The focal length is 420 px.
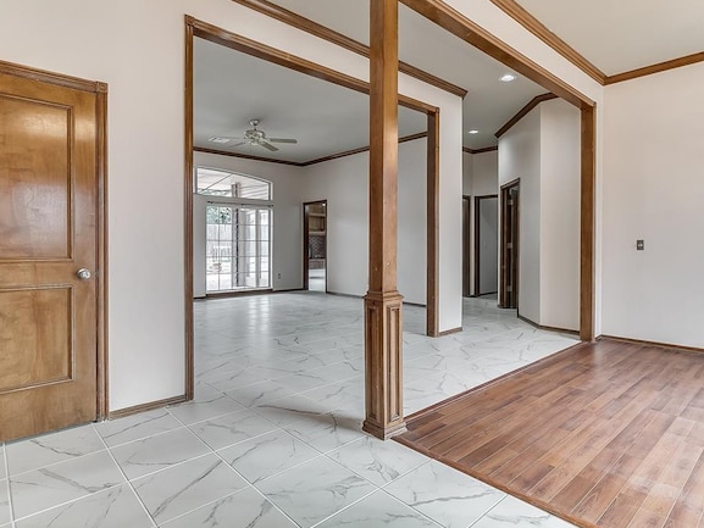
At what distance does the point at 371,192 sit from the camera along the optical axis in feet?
8.33

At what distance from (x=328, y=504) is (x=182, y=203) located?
84.3 inches

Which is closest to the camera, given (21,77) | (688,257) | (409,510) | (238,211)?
(409,510)

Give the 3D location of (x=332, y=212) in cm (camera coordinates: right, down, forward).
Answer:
(-43, -116, 949)

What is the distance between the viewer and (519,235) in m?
6.40

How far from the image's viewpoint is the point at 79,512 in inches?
69.3

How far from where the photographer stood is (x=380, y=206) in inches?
97.4

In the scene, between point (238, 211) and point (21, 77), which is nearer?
point (21, 77)

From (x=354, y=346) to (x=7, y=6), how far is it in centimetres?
378

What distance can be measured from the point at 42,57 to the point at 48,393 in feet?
6.34

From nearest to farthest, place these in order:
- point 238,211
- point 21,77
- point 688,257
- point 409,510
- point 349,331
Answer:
point 409,510 → point 21,77 → point 688,257 → point 349,331 → point 238,211

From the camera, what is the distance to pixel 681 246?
14.3ft

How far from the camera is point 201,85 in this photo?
5.13 metres

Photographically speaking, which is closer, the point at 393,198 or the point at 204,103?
the point at 393,198

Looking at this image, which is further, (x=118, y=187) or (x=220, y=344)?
(x=220, y=344)

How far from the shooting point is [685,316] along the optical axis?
438 cm

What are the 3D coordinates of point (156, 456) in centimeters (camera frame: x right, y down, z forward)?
(-102, 101, 222)

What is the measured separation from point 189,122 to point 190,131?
71 mm

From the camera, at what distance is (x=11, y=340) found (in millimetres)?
2395

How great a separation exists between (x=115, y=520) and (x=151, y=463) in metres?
0.44

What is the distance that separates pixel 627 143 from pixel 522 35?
2107mm

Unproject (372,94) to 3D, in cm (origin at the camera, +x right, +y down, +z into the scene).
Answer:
(13, -103, 255)

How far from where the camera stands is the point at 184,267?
2.97 metres
